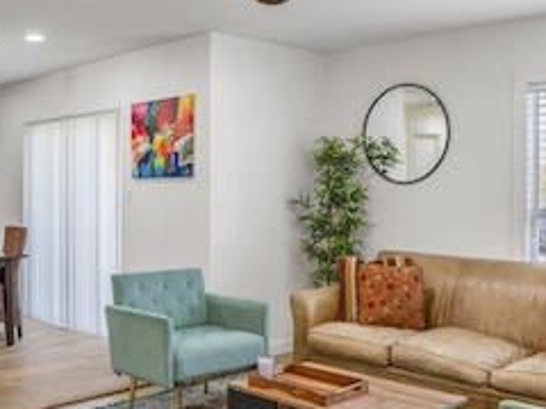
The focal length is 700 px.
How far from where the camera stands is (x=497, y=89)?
514 centimetres

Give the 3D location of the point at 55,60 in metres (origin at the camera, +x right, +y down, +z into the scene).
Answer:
(-2.04, -1.34, 6.42)

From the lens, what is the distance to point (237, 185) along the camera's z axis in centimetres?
548

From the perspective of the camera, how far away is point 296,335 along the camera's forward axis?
468 cm

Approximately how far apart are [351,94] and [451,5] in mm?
1476

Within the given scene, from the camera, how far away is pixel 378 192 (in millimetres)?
5817

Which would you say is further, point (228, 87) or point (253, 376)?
point (228, 87)

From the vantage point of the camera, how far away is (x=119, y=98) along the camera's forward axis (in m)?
6.19

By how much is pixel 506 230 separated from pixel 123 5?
10.0 feet

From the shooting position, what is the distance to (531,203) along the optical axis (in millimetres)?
5010

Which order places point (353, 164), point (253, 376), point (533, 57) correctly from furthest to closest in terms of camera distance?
point (353, 164) → point (533, 57) → point (253, 376)

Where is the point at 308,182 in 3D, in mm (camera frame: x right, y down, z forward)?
(286, -183, 6068)

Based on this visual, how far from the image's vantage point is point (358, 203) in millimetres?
5858

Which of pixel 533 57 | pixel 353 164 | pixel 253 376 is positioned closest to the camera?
pixel 253 376

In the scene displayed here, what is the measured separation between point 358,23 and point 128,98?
2.13 m

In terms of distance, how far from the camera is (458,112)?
5.32 metres

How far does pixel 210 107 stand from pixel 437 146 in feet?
5.74

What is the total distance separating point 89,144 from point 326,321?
3169 millimetres

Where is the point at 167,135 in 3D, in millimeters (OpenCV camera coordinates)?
(-866, -557, 5611)

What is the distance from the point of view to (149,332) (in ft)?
13.0

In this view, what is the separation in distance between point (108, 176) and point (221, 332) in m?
2.54
